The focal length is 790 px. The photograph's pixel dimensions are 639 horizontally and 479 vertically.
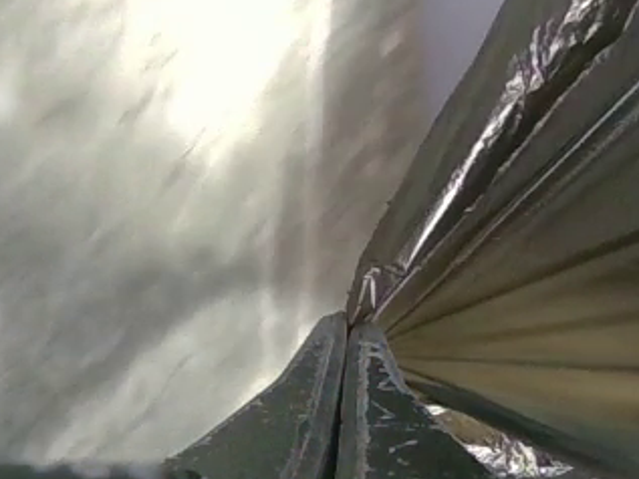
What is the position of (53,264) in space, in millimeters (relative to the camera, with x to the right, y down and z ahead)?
(-45, 4, 138)

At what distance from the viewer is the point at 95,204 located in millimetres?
140

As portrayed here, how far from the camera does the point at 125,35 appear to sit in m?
0.14

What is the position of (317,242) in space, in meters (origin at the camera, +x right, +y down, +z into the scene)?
(0.000, 0.001, 0.184)

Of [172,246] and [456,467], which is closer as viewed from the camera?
[456,467]

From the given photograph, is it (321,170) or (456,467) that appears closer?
(456,467)

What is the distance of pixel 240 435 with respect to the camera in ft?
0.30

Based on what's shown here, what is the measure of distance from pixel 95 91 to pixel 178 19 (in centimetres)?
2.0

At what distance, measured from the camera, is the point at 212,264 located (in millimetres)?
163

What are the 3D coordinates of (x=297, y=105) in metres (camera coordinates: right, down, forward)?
(-0.004, -0.028, 0.167)

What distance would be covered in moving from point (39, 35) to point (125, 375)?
0.07m

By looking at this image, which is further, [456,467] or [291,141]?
[291,141]

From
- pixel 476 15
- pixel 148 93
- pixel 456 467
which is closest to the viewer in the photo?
pixel 456 467

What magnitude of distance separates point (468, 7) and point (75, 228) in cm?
11.7

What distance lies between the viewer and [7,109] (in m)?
0.12

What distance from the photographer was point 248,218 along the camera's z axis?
6.57 inches

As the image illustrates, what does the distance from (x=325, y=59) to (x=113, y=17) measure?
51 mm

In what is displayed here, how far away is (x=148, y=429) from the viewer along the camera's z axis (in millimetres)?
163

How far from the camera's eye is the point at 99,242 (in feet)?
0.47

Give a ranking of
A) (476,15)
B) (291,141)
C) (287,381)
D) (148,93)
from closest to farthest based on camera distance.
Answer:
(287,381)
(148,93)
(291,141)
(476,15)

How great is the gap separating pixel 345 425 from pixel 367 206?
0.345ft

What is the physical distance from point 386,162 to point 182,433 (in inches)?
3.12

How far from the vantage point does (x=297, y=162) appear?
0.17 m
